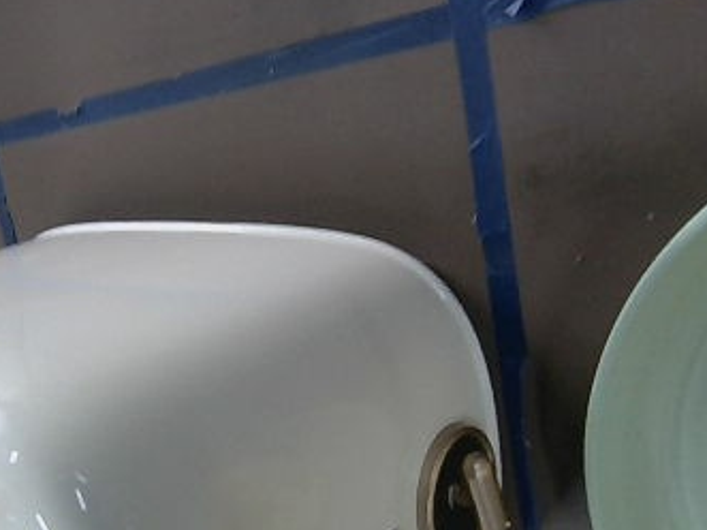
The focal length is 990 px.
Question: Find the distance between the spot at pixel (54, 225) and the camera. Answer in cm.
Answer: 42.3 centimeters

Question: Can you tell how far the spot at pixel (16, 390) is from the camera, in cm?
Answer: 21.0 centimeters

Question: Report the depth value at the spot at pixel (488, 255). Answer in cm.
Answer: 30.4 centimeters

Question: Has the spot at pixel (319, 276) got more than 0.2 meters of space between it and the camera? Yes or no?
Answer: Yes

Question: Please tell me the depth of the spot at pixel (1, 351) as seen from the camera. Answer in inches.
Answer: 9.1 inches

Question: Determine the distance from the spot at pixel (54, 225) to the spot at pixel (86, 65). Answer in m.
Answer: 0.076 meters

